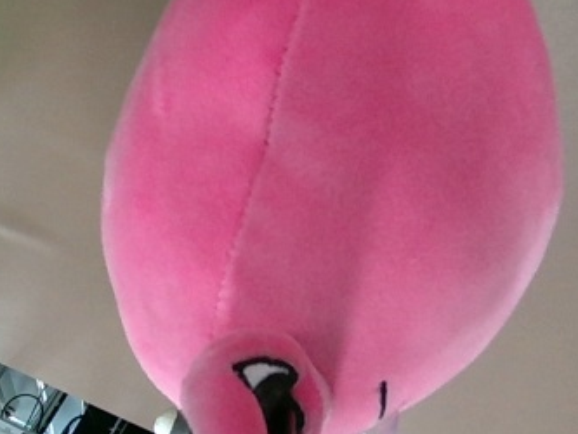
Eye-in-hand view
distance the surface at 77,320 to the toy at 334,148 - 103.3 centimeters.
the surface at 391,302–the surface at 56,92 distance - 63.5 centimeters.
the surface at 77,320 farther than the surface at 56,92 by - 39.5 centimeters.
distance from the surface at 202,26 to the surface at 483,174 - 7.4 centimeters.
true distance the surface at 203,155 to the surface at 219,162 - 0.4 centimeters.
